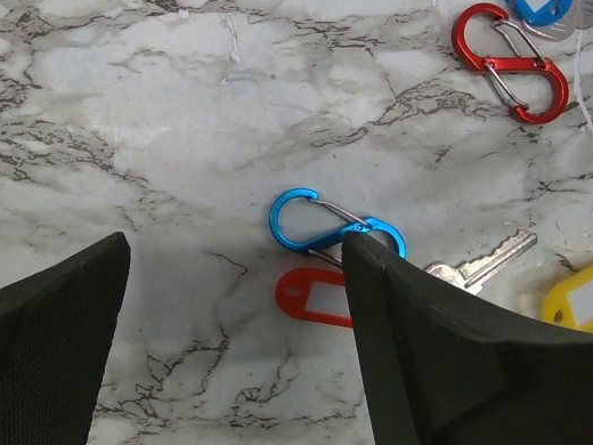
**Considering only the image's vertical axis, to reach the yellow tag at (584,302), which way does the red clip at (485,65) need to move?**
Down.

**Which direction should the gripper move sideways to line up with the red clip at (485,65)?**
Right.

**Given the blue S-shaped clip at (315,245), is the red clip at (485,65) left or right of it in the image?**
Right.

